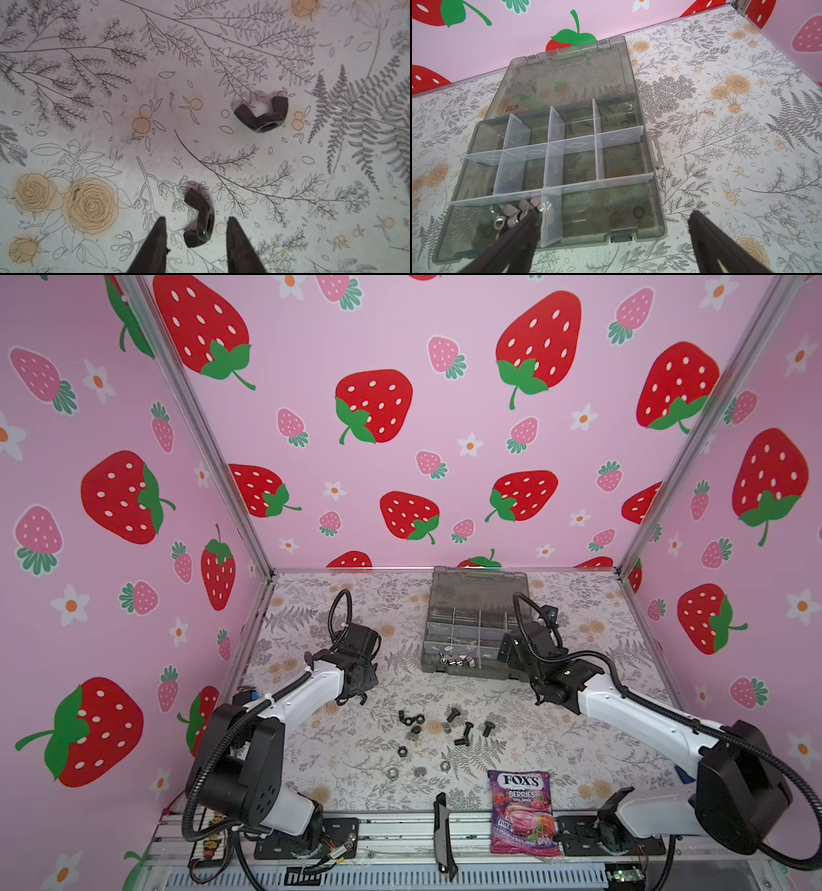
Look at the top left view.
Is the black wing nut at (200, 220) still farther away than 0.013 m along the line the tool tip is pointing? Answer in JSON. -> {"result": true}
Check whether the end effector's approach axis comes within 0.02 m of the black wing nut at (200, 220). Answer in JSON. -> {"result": false}
